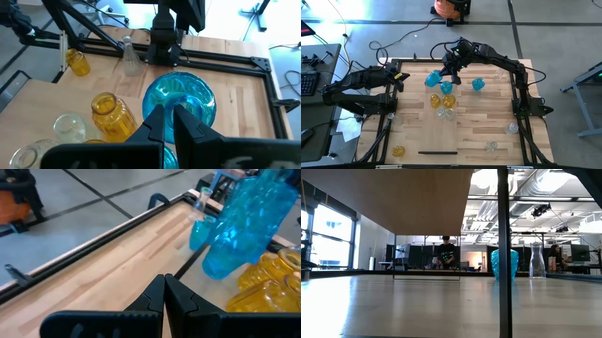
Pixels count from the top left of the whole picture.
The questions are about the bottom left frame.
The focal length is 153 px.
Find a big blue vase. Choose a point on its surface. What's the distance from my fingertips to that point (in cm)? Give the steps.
Where the fingertips would meet: at (165, 281), depth ≈ 11.0 cm
Big blue vase: at (244, 220), depth ≈ 18.3 cm
Forward = object depth - fingertip depth = 18.3 - 11.0 = 7.3 cm
Right of the fingertips ≈ 10.3 cm
Down from the fingertips ≈ -6.0 cm
Straight-line distance = √(forward² + right² + down²) = √(7.3² + 10.3² + (-6.0)²) = 14.0 cm
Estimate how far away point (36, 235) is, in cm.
150.1
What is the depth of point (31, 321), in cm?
31.9
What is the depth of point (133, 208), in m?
2.193
